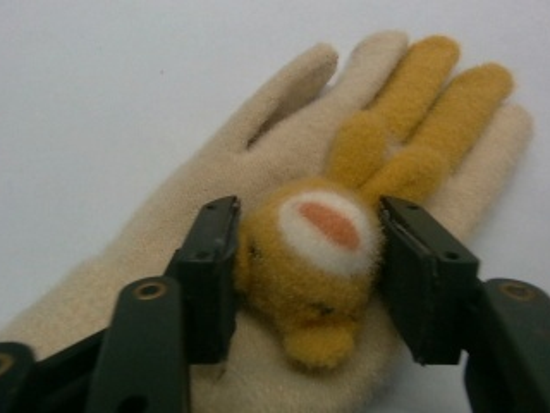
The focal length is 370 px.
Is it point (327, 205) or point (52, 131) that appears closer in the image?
point (327, 205)

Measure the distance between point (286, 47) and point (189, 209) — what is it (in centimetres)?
10.9

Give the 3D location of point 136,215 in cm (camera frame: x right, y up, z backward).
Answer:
(-4.1, -0.3, -11.1)

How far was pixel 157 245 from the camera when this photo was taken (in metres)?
0.099

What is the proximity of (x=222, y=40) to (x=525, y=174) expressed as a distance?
146mm

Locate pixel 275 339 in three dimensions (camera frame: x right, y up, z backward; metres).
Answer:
(0.000, -0.032, -0.090)

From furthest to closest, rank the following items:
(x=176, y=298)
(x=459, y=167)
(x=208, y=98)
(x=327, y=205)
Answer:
(x=208, y=98) → (x=459, y=167) → (x=327, y=205) → (x=176, y=298)

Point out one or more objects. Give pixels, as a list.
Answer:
- cream glove (196,215)

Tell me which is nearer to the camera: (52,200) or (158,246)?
(158,246)

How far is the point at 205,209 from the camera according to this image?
3.74 inches

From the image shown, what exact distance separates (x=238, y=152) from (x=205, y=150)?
1.2 centimetres

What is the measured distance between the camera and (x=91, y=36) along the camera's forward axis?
18.0 cm

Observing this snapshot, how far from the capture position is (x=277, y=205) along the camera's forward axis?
0.093 meters

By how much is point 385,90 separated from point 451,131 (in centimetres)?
2.7

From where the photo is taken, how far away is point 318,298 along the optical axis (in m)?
0.085

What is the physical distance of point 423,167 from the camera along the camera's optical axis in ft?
0.339

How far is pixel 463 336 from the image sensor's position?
7.1 centimetres

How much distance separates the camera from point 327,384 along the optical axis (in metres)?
0.086
